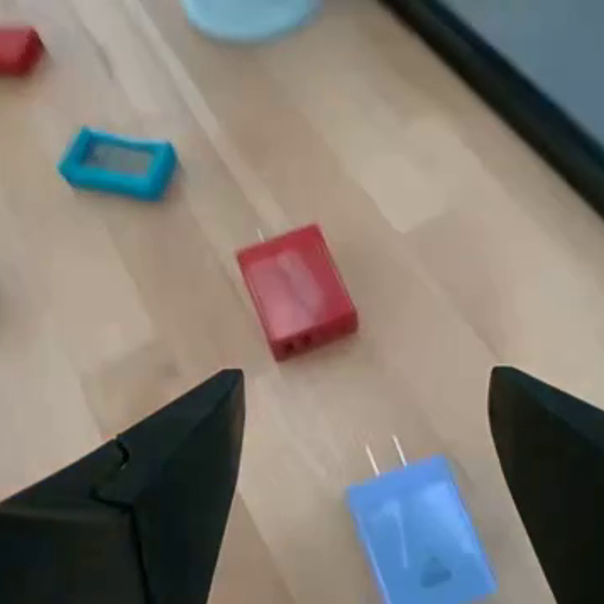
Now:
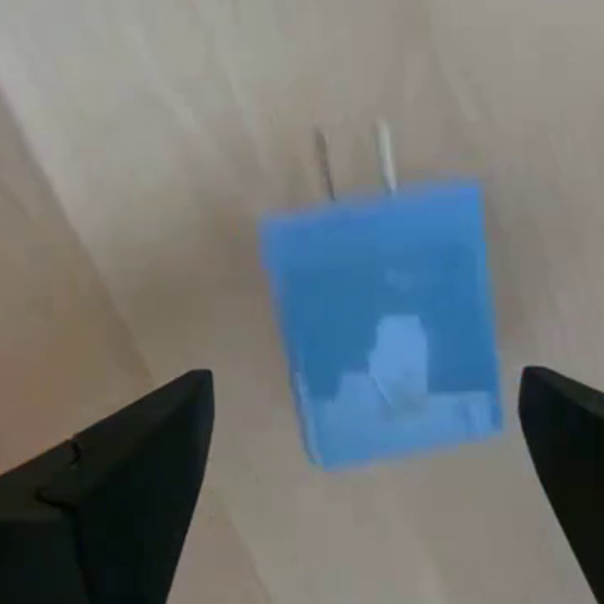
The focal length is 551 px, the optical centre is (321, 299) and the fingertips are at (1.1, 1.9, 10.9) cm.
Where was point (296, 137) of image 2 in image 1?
[356, 448]
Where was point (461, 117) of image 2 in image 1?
[431, 431]
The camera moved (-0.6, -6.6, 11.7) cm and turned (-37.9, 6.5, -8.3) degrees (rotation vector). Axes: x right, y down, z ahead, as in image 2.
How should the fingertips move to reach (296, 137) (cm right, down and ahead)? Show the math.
Match in image 1: (356, 448)
Lens distortion: small
With the camera's turn undone = (356, 448) rotated by (37.9, -6.5, 8.3) degrees = (297, 68)
Parallax in y = 68 - 137 = -69 px
Pixels from centre = 68 - 299 = -231 px
Depth = (focal length * move down - pixels from centre * move ahead) / parallax = (551 * (-6.6) - (-231) * 11.7) / (-69) = (-3636.6 - (-2702.7)) / (-69) = -933.9 / (-69) = 13.5 cm
Right of the camera = (x - centre x) * depth / focal length = (296 - 321) * 13.5 / 551 = -0.6 cm
Down from the camera = (y - centre y) * depth / focal length = (137 - 299) * 13.5 / 551 = -4.0 cm
From the fingertips = (right, down, depth) - fingertips = (-0.6, -4.0, 13.5) - (1.1, 1.9, 10.9) = (-1.7, -5.9, 2.6) cm
Between the fingers? no
